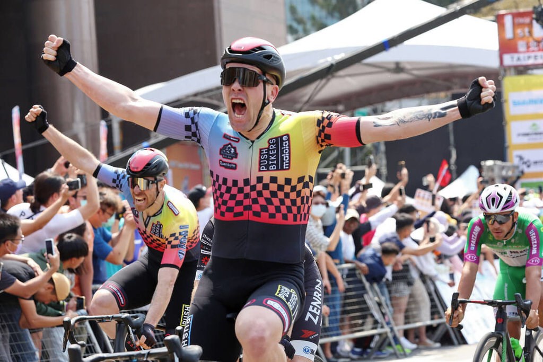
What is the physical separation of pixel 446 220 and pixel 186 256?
7412mm

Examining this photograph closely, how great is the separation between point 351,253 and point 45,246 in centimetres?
529

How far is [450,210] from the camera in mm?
15852

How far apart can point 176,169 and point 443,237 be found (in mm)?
7845

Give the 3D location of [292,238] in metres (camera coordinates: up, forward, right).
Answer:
(-0.30, 4.54, 0.11)

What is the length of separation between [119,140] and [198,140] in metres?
14.5

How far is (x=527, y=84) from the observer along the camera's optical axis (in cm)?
1780

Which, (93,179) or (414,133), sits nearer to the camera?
(414,133)

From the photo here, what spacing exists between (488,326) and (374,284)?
2578 mm

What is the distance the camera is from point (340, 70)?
1370cm

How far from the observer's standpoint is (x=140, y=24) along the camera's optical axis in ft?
87.5

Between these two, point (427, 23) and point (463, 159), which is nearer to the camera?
point (427, 23)

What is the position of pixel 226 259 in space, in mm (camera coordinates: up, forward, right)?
(-417, 4535, -238)

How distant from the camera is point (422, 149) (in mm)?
23172

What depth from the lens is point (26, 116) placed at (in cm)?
556

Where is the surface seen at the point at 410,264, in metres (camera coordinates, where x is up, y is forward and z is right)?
(-1.20, 12.24, 2.00)

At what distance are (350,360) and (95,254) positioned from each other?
3.89 metres

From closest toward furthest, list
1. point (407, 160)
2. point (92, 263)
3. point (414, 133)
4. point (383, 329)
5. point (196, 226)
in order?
point (414, 133) → point (196, 226) → point (92, 263) → point (383, 329) → point (407, 160)

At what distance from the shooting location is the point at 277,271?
4496 millimetres

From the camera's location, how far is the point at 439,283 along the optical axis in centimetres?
1275

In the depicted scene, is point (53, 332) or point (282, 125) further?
point (53, 332)

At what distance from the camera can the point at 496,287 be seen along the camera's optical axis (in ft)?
26.9

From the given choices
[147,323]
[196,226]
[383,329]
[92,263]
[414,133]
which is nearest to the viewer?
[414,133]
